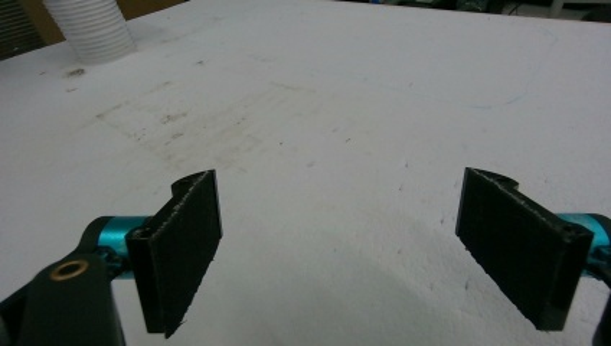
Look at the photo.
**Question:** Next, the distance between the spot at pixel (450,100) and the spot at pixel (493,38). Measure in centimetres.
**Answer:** 13.1

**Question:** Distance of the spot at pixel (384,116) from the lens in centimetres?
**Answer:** 22.3

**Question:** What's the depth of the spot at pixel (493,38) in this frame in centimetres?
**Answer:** 30.2

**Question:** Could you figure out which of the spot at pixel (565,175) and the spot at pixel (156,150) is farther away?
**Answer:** spot at pixel (156,150)

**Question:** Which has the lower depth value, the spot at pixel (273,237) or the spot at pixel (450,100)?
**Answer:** spot at pixel (273,237)

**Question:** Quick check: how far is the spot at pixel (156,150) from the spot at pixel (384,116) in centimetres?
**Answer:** 16.5

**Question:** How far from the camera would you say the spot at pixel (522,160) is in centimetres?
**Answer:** 17.4

